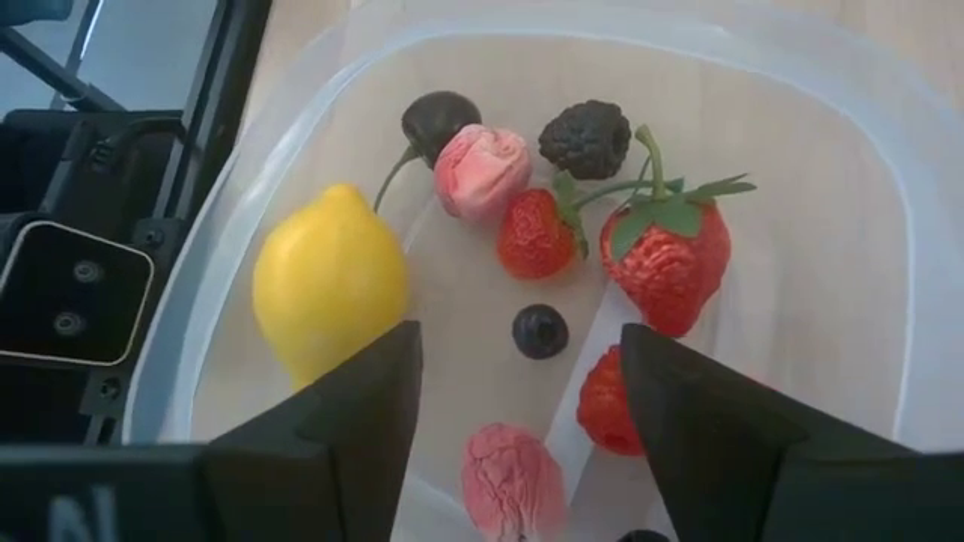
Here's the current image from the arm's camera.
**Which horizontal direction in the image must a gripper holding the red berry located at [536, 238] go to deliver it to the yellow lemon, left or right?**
left

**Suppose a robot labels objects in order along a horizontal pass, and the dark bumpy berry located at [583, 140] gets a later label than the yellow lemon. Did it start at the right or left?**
left

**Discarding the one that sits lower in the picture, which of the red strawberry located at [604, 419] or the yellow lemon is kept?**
the yellow lemon

